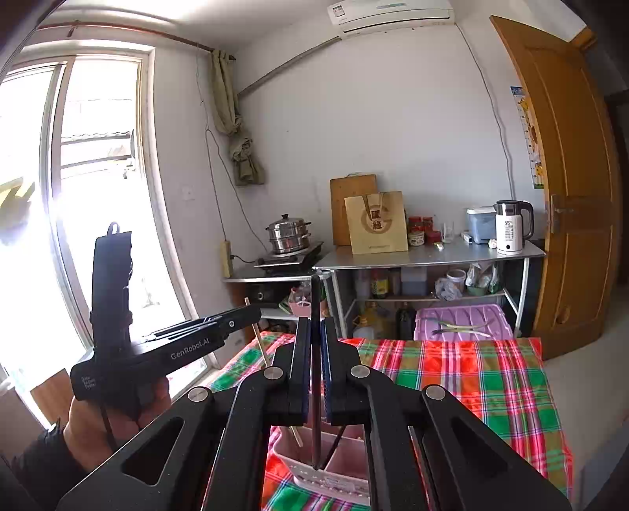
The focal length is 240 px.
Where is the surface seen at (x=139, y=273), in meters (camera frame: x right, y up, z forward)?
(-2.717, -0.154, 3.099)

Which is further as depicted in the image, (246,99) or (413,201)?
(246,99)

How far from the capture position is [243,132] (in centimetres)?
157.6

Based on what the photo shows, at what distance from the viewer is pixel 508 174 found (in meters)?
1.04

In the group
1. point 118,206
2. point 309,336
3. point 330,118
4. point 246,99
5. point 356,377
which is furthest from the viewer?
point 118,206

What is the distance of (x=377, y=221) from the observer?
4.065 feet

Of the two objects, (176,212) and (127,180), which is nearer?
(176,212)

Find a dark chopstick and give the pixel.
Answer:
[315,354]

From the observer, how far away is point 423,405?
6.0cm

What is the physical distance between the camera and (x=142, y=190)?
1133 mm

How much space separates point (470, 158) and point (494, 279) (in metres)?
0.74

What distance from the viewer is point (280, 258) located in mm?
1386

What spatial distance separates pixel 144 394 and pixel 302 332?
11.7 centimetres

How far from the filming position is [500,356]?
0.39 meters

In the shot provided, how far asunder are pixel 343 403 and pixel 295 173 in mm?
1707

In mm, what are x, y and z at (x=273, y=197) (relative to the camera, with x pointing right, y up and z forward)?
(-289, 491, 1742)

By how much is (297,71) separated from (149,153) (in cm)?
116.7

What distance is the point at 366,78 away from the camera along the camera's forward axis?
121.4 cm
